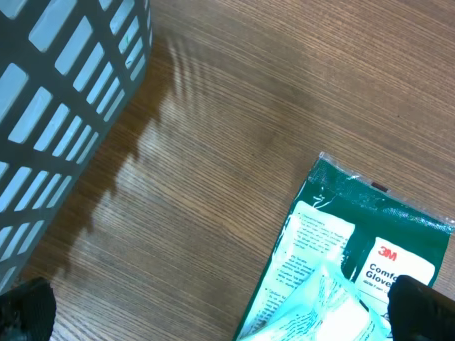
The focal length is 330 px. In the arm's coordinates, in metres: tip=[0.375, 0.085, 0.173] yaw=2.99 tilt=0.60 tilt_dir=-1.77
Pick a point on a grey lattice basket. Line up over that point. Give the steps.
Grey lattice basket: pixel (24, 68)
Where the gripper would land: (214, 250)
Gap right in the image ≈ -0.075 m
Gap up in the image ≈ 0.078 m
Image right, in the arm's axes = (cos(yaw), sin(yaw)) = (cos(2.99), sin(2.99)) = (-0.989, 0.151)
Image up, in the arm's axes = (-sin(yaw), cos(yaw)) = (-0.151, -0.989)
Move = gap right × image right + gap up × image up = -0.075 × (-0.989, 0.151) + 0.078 × (-0.151, -0.989) = (0.062, -0.088) m
New position = tip + move = (0.375, 0.085) + (0.062, -0.088) = (0.437, -0.003) m
Distance to move = √(0.062² + (-0.088)²) = 0.108 m
Lined up to begin with (within 0.02 m)? 0.108 ≥ 0.02, so no
